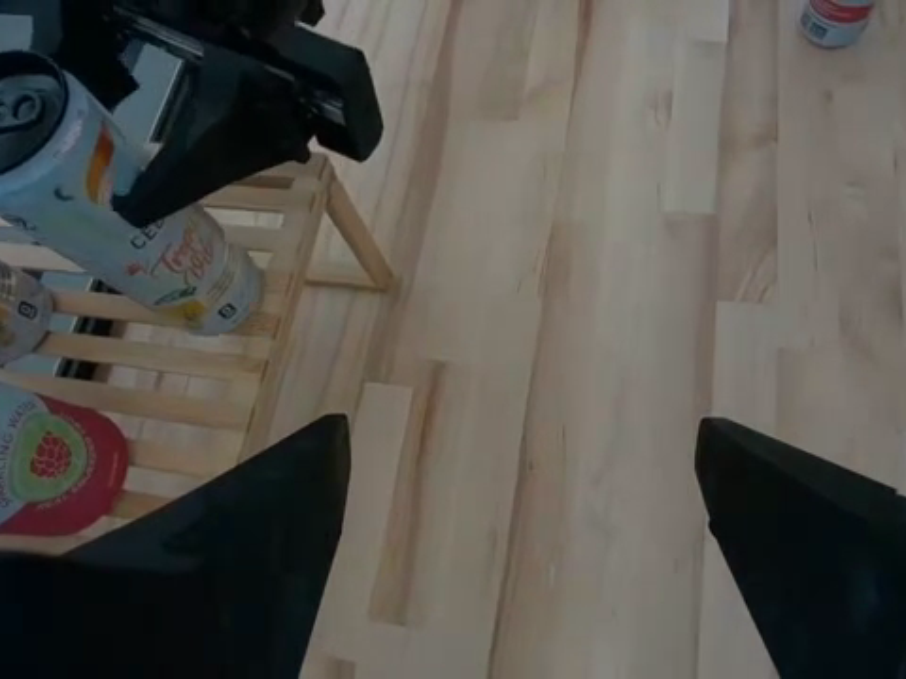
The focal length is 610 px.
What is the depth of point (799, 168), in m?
0.527
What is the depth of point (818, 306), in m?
0.484
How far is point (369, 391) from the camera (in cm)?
50.5
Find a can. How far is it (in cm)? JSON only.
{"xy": [19, 138], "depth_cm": 20.8}
